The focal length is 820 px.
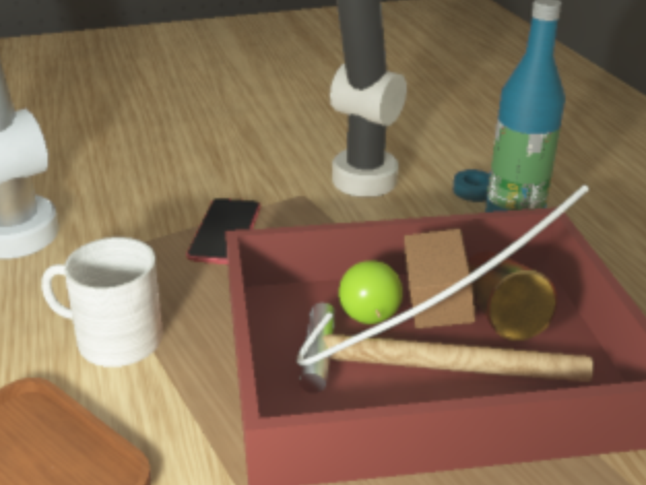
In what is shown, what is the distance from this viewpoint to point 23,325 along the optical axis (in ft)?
2.978

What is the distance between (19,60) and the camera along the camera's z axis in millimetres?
1549

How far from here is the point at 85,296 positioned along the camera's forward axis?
0.808 meters

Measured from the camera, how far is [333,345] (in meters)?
0.852

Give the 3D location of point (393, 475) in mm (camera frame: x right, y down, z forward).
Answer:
(62, 206, 749)

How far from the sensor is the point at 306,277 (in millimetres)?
974

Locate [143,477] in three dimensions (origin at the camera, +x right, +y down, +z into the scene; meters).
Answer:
(-0.156, 0.203, 0.721)

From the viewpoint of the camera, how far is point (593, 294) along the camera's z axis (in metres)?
0.902

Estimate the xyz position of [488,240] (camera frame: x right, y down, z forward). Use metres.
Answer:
(0.196, -0.003, 0.985)

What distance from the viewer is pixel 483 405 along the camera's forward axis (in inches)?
28.33

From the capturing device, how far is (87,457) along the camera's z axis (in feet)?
2.477

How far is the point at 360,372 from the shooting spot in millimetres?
853
